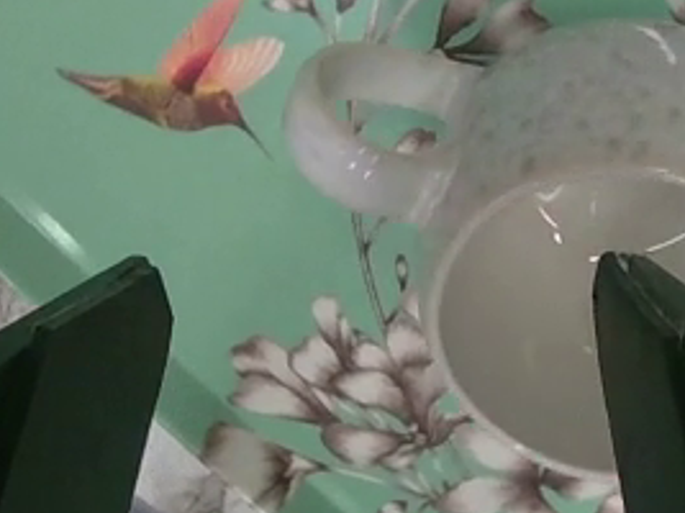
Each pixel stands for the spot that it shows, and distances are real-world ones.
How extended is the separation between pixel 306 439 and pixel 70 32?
157 millimetres

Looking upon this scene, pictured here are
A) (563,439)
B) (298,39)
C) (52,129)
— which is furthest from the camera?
(52,129)

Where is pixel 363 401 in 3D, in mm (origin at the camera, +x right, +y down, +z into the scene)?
(7, 47, 341)

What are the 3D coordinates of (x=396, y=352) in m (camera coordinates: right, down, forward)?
(0.018, 0.030, 0.327)

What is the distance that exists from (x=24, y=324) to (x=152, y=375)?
31 millimetres

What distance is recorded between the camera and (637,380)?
122 millimetres

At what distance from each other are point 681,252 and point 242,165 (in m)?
0.132

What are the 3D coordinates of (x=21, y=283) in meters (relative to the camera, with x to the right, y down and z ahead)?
(-0.103, 0.008, 0.337)

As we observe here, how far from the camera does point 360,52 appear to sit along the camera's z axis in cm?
24.3

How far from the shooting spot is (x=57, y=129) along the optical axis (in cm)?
32.0

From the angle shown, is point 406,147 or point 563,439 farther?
point 406,147

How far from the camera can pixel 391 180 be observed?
20.8cm

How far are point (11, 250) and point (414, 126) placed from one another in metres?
0.143

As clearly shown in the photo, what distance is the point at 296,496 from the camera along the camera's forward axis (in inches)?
14.38

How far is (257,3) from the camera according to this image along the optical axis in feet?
0.916

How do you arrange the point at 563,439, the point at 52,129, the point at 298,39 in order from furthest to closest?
the point at 52,129
the point at 298,39
the point at 563,439

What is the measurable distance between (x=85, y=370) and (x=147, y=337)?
0.084ft

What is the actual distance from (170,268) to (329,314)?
0.178ft

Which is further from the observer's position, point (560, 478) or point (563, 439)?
point (560, 478)

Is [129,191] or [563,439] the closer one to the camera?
[563,439]

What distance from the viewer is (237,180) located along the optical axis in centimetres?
31.1

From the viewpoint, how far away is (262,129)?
0.981ft

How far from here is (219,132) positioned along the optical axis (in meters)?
0.304
